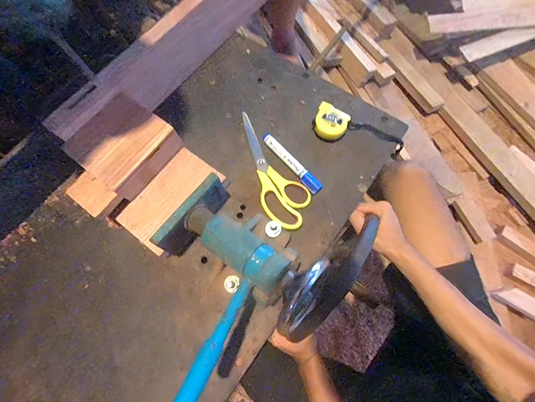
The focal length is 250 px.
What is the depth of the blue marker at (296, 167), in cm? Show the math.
Edge pixels: (265, 134), (319, 191)
Real size across the line of sight: about 13.7 cm
Apparent size = sqrt((319 - 265)^2 + (191 - 134)^2) = 79 px
Depth = focal length * real size / apparent size = 250 * 13.7 / 79 = 43.4 cm
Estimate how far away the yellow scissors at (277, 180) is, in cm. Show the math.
Edge pixels: (242, 114), (311, 200)
Real size across the line of sight: about 19.3 cm
Apparent size = sqrt((311 - 242)^2 + (200 - 114)^2) = 110 px
Depth = focal length * real size / apparent size = 250 * 19.3 / 110 = 43.9 cm
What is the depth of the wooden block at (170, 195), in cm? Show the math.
Edge pixels: (204, 161), (138, 240)
Real size across the line of sight: about 17.1 cm
Apparent size = sqrt((204 - 138)^2 + (240 - 161)^2) = 103 px
Depth = focal length * real size / apparent size = 250 * 17.1 / 103 = 41.5 cm
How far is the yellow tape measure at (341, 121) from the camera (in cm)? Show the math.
Edge pixels: (315, 115), (402, 159)
Real size across the line of sight: about 17.4 cm
Apparent size = sqrt((402 - 315)^2 + (159 - 115)^2) = 97 px
Depth = focal length * real size / apparent size = 250 * 17.4 / 97 = 44.8 cm
